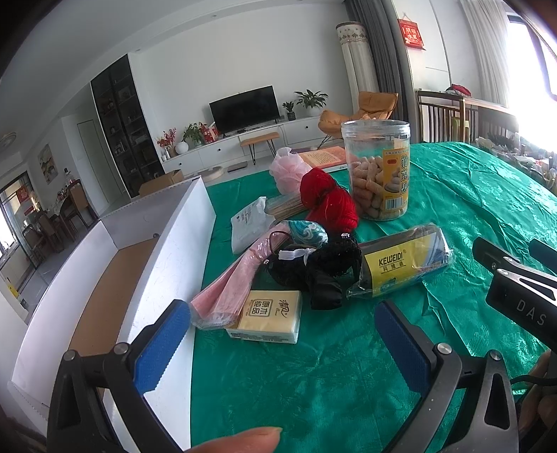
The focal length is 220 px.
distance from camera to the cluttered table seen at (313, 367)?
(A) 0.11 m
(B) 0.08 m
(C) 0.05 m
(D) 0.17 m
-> (D) 0.17 m
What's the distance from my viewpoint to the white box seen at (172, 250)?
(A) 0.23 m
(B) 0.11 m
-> (A) 0.23 m
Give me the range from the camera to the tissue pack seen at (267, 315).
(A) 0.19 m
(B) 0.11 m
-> (A) 0.19 m
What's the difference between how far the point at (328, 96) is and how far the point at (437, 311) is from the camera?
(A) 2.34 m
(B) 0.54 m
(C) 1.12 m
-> (A) 2.34 m
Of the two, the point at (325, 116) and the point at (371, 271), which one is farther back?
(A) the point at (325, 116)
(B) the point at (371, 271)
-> (A) the point at (325, 116)
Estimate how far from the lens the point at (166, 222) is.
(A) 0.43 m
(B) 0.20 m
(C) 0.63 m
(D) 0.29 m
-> (A) 0.43 m
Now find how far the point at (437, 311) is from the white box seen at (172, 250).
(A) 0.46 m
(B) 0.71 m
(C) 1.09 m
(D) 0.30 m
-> (D) 0.30 m
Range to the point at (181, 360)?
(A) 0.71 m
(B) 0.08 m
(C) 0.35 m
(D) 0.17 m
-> (D) 0.17 m
